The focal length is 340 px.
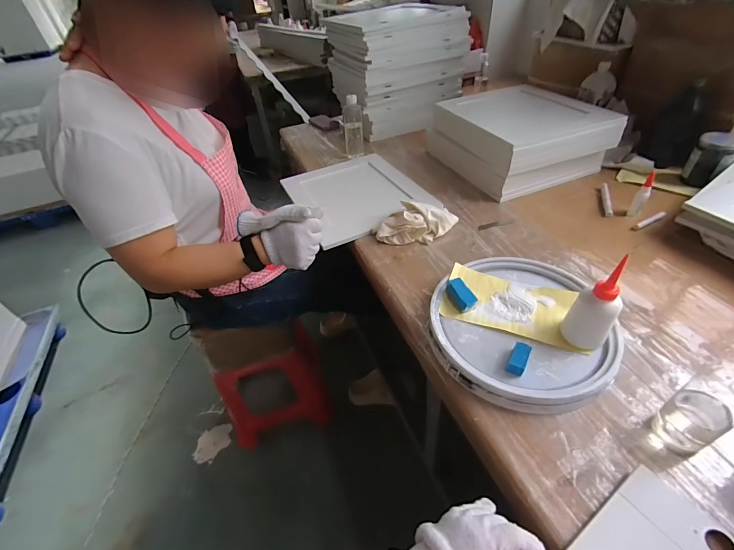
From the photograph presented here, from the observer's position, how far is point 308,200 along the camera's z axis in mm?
936

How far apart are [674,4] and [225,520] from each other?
1984mm

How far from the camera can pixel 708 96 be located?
0.82 metres

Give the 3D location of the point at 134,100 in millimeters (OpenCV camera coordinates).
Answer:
(-375, -282, 551)

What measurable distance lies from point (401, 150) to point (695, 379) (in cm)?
95.1

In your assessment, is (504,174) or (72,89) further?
(504,174)

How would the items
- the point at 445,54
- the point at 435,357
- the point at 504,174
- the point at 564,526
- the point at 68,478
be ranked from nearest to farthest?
1. the point at 564,526
2. the point at 435,357
3. the point at 504,174
4. the point at 445,54
5. the point at 68,478

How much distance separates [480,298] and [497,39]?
1.53 metres

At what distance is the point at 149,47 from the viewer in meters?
0.51

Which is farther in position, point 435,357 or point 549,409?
point 435,357

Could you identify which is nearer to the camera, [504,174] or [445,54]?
[504,174]

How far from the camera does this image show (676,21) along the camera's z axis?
0.85 metres

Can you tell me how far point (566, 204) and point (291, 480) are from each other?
50.05 inches

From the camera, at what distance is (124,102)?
0.54 meters

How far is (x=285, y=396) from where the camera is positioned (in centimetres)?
132.1

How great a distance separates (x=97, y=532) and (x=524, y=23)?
2573 millimetres

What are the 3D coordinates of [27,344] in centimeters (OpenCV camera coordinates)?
(-153.1, 31.2, 154.3)

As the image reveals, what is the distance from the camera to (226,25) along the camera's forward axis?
86.92 inches

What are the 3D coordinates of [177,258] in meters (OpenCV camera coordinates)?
(-0.340, -0.030, 0.611)

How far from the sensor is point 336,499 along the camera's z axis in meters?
1.19

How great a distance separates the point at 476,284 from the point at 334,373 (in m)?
0.89

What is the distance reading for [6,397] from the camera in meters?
1.36

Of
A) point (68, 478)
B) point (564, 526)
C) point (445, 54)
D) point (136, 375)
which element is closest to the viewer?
point (564, 526)
